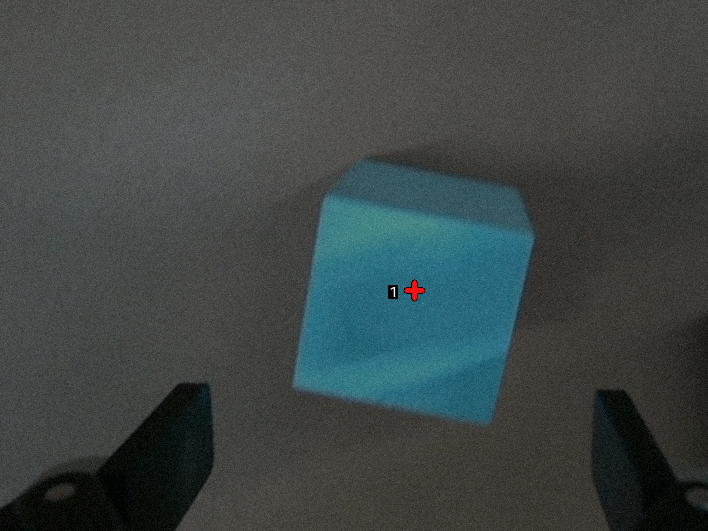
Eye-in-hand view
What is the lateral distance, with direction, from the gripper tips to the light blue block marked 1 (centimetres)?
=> 0.2 centimetres to the right
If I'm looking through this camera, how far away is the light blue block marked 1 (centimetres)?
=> around 18.3 centimetres
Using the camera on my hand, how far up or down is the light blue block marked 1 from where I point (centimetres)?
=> 2.9 centimetres up
